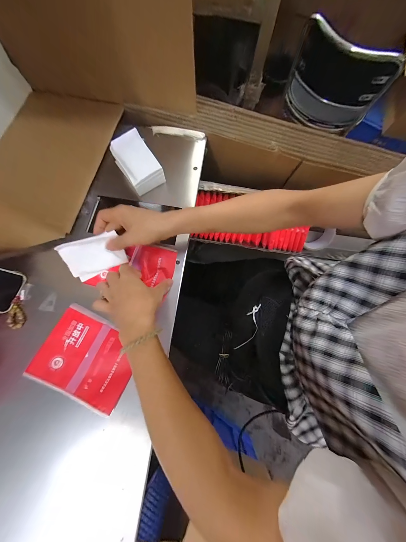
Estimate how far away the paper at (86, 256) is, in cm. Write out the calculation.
Endpoints: (67, 266), (124, 250)
Actual size ≈ 10.9 cm
Size in the image = √((124 - 67)² + (266 - 250)²) = 59 px
Focal length ≈ 180 px
Distance = focal length · actual size / size in the image = 180 · 10.9 / 59 = 33.3 cm
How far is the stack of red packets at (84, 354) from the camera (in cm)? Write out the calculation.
Endpoints: (46, 338), (129, 380)
Actual size ≈ 16.0 cm
Size in the image = √((129 - 46)² + (380 - 338)²) = 93 px
Distance = focal length · actual size / size in the image = 180 · 16.0 / 93 = 31.0 cm
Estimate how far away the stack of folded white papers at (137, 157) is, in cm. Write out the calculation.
Endpoints: (119, 136), (154, 188)
Actual size ≈ 12.9 cm
Size in the image = √((154 - 119)² + (188 - 136)²) = 63 px
Distance = focal length · actual size / size in the image = 180 · 12.9 / 63 = 36.9 cm
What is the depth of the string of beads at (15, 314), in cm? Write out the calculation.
Endpoints: (16, 296), (16, 329)
Actual size ≈ 5.9 cm
Size in the image = 329 - 296 = 33 px
Distance = focal length · actual size / size in the image = 180 · 5.9 / 33 = 32.2 cm
